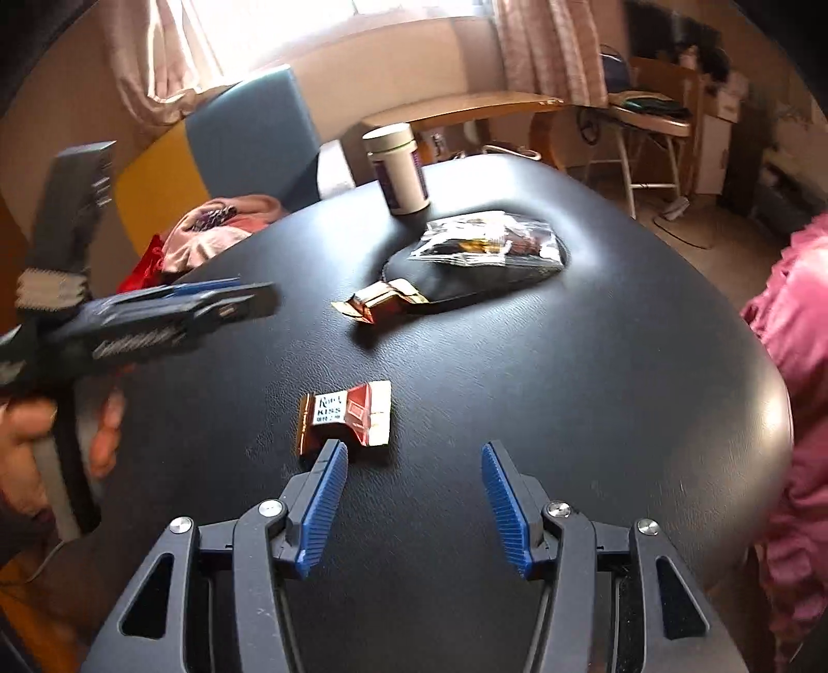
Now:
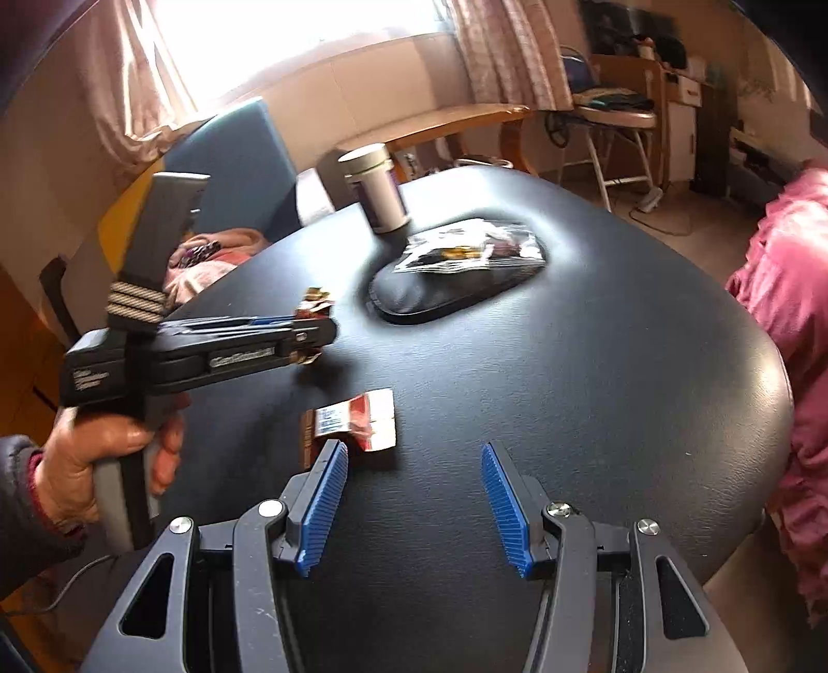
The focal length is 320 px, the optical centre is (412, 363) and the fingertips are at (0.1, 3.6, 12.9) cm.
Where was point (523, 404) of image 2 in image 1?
[527, 406]
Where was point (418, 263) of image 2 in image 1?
[433, 252]
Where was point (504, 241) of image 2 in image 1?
[524, 238]
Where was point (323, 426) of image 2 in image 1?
[320, 414]
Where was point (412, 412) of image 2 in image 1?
[413, 406]
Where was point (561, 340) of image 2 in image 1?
[573, 348]
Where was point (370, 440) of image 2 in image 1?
[368, 433]
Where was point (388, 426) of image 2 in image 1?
[388, 420]
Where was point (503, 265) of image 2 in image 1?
[520, 263]
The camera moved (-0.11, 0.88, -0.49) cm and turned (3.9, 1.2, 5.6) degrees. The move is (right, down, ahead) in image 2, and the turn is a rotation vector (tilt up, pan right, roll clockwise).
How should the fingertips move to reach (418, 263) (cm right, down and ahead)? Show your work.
Same point in image 1: (433, 252)
Lens distortion: too large to triangulate
Depth ~ 24.7 cm
Right of the camera ~ 0.5 cm
Down from the camera ~ -8.0 cm
Offset = (right, down, depth) - fingertips = (0.5, -8.0, 24.7) - (0.1, 3.6, 12.9) = (0.4, -11.6, 11.8) cm
Between the fingers? no
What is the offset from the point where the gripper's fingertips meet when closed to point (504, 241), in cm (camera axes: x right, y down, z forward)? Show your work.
Same point in image 1: (524, 238)
Lens distortion: too large to triangulate
Depth ~ 23.9 cm
Right of the camera ~ 7.5 cm
Down from the camera ~ -9.9 cm
Offset = (right, down, depth) - fingertips = (7.5, -9.9, 23.9) - (0.1, 3.6, 12.9) = (7.4, -13.5, 11.0) cm
Between the fingers? no
